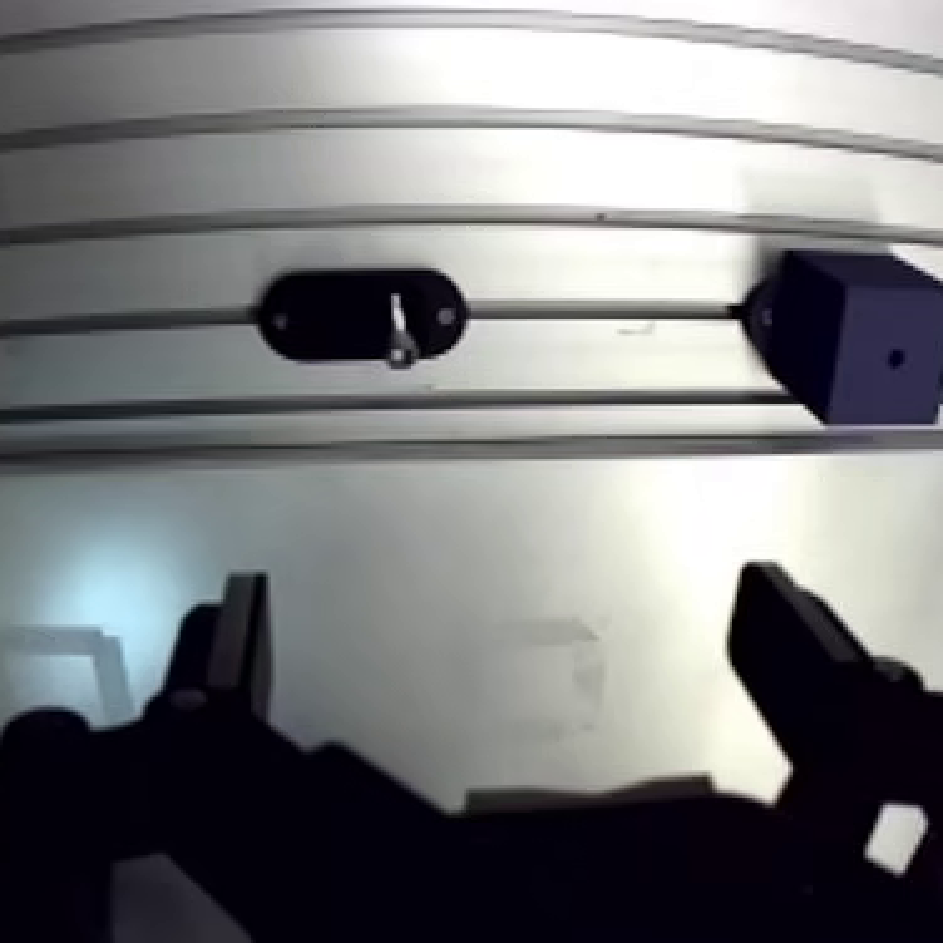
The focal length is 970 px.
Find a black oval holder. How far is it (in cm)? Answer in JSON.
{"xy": [359, 317], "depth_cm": 47.2}
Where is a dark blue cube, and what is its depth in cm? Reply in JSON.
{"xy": [866, 339], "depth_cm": 42.0}
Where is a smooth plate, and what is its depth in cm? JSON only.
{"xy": [482, 578], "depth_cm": 55.1}
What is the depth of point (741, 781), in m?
0.635
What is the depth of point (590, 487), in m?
0.526
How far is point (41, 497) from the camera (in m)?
0.522
